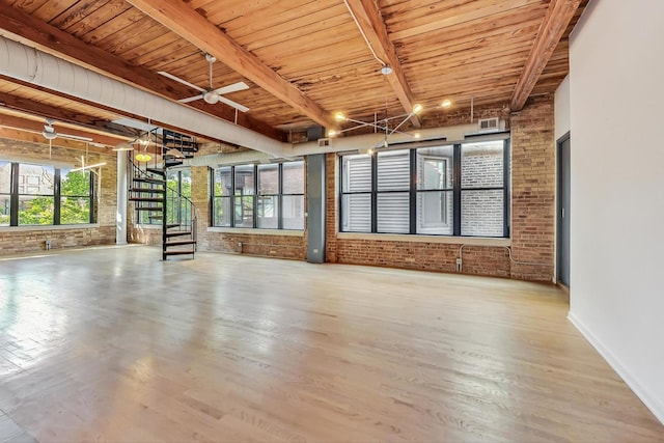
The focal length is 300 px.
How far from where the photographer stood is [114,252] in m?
8.63

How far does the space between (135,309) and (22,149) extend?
8.39m

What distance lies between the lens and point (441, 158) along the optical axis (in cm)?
631

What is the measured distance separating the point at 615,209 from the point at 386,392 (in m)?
2.33

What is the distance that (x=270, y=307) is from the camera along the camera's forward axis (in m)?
3.84

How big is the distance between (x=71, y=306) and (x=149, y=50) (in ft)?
11.0

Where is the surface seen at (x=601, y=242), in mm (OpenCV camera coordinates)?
(2404, 185, 2701)

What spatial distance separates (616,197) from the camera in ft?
7.95

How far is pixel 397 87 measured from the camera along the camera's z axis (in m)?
4.29

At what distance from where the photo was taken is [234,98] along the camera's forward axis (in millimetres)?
5293

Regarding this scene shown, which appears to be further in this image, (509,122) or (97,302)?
(509,122)

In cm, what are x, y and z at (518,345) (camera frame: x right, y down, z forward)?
(168, 112, 273)

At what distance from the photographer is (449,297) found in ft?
14.1

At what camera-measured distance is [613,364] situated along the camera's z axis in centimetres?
234

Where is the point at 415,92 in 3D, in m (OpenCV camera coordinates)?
(1.39, -2.14, 5.04)

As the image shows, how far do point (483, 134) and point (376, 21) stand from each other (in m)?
3.70

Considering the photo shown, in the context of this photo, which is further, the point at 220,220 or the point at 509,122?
the point at 220,220

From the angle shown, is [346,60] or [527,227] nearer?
[346,60]

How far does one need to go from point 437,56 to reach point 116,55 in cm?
406

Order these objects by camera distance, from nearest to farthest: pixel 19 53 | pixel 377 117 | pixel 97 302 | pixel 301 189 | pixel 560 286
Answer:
pixel 19 53 → pixel 97 302 → pixel 560 286 → pixel 377 117 → pixel 301 189

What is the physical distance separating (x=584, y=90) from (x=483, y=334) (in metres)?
2.64

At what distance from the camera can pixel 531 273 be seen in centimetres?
537

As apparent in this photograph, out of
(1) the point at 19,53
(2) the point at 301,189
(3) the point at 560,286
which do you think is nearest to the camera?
(1) the point at 19,53
